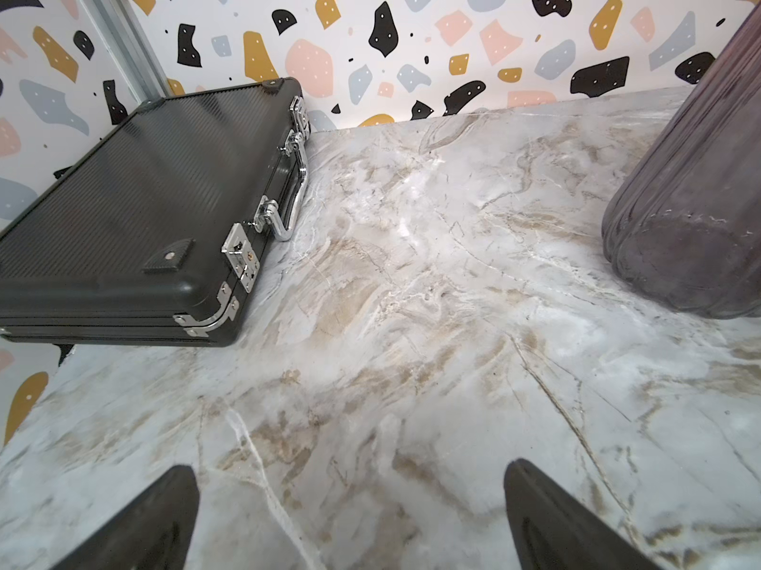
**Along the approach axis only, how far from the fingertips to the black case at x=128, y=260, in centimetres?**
About 13.2 centimetres.

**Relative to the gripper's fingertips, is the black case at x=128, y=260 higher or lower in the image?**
The black case at x=128, y=260 is higher in the image.

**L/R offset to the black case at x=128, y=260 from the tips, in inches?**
Probably 5.6 inches to the left.

